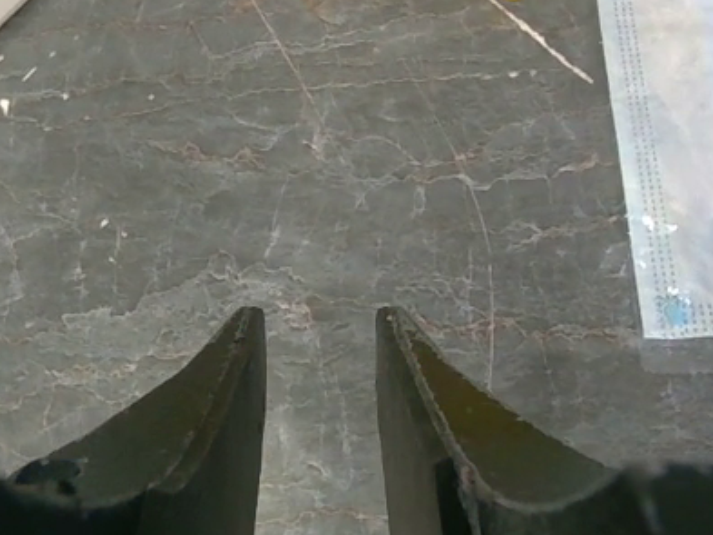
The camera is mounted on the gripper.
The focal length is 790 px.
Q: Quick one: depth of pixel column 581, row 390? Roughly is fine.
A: roughly 25 cm
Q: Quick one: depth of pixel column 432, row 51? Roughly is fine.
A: roughly 30 cm
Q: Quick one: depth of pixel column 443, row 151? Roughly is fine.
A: roughly 28 cm
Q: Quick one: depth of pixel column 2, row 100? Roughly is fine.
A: roughly 33 cm
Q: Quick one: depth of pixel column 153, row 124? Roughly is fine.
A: roughly 31 cm
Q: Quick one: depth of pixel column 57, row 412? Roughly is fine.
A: roughly 28 cm
